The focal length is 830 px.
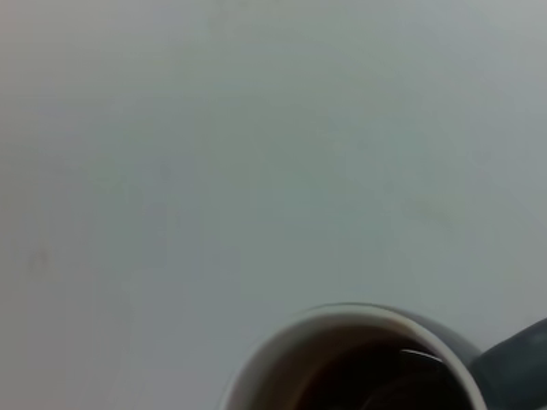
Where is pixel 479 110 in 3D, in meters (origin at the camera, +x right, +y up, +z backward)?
(0.083, 0.039, -0.341)

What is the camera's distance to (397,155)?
1.136 feet

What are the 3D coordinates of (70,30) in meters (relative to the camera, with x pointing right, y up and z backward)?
(-0.105, 0.090, -0.423)

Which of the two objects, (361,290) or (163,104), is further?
(163,104)

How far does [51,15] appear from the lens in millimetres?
430

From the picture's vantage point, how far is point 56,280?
383 millimetres

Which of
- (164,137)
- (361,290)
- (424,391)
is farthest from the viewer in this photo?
(164,137)

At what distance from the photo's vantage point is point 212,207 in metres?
0.368

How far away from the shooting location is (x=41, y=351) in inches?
14.73

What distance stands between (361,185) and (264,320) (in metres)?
0.069

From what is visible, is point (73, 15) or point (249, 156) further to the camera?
point (73, 15)

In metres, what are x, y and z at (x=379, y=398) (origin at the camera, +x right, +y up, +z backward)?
(0.036, -0.067, -0.295)

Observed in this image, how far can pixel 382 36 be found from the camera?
36.4 centimetres

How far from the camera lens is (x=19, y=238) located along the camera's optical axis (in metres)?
0.396

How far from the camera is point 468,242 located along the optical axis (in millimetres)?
327

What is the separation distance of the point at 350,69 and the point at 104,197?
0.420ft

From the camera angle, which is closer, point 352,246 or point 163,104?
point 352,246

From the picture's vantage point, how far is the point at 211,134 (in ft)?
1.240

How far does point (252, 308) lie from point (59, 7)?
19.7 centimetres

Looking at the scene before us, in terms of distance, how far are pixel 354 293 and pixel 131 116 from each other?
140mm

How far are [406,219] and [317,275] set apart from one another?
0.042 m

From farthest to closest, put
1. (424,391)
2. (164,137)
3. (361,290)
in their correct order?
(164,137) > (361,290) > (424,391)

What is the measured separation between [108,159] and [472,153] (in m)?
0.167
